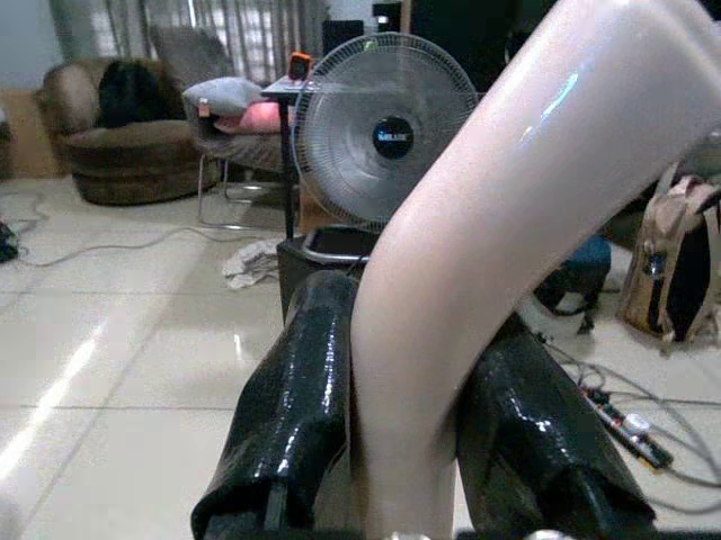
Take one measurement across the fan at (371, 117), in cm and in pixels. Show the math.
Actual size ≈ 42.1 cm
Edge pixels: (311, 195), (430, 42)
Size in pixels = √((430 − 311)² + (195 − 42)²) = 194 px
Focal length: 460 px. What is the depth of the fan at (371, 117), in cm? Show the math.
Depth = focal length × actual size / size in pixels = 460 × 42.1 / 194 = 99.8 cm
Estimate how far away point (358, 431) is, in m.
0.07
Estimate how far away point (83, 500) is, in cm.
88.7
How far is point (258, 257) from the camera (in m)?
1.59
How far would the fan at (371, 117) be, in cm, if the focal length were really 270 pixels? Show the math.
Depth = focal length × actual size / size in pixels = 270 × 42.1 / 194 = 58.6 cm
